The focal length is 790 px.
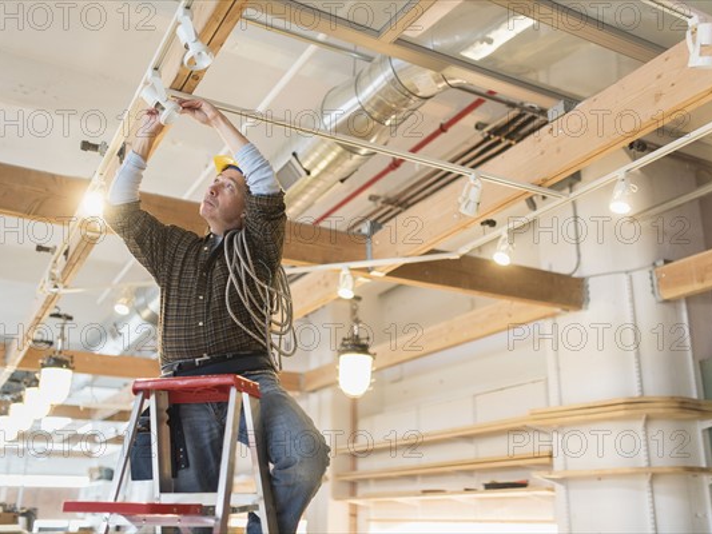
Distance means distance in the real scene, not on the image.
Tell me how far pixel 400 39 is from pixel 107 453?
14008 millimetres

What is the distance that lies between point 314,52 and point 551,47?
1.26 meters

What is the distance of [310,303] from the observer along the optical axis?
550 cm

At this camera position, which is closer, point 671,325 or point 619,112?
point 619,112

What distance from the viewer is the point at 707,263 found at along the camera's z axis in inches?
187

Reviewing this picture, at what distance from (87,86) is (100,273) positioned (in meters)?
3.12

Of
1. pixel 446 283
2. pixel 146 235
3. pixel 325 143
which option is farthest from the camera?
pixel 446 283

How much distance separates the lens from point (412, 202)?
242 inches

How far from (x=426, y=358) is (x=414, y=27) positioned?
500 centimetres

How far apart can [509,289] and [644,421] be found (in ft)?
3.87

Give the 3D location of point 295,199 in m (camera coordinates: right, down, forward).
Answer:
(-0.35, -0.40, 4.61)

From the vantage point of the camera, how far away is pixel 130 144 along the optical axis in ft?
11.3

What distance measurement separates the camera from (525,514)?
614 centimetres

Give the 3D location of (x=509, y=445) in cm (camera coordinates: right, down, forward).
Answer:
(122, 142, 622)

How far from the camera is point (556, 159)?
370cm

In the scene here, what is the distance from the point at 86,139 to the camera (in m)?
5.14

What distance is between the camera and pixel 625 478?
491cm

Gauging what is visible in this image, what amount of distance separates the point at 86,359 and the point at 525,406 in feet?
13.2

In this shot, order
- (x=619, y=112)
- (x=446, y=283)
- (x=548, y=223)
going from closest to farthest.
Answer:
(x=619, y=112) < (x=446, y=283) < (x=548, y=223)

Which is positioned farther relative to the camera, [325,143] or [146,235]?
[325,143]

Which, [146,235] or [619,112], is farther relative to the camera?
[619,112]

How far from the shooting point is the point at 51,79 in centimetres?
453

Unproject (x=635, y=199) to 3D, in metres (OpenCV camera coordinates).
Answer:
(1.89, -0.46, 5.28)
